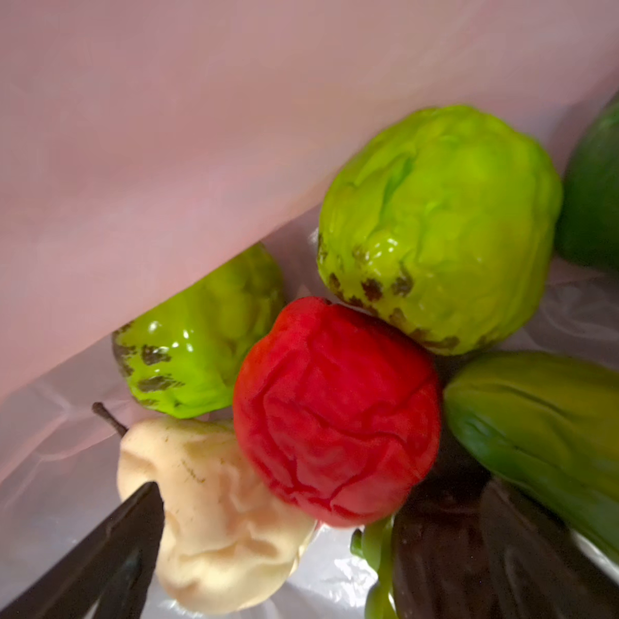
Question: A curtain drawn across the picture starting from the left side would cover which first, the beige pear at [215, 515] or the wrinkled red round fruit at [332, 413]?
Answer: The beige pear.

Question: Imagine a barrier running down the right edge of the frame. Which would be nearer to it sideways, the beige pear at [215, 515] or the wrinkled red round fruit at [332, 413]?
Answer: The wrinkled red round fruit.

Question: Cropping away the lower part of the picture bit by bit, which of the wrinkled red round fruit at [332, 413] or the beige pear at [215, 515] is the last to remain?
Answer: The wrinkled red round fruit.

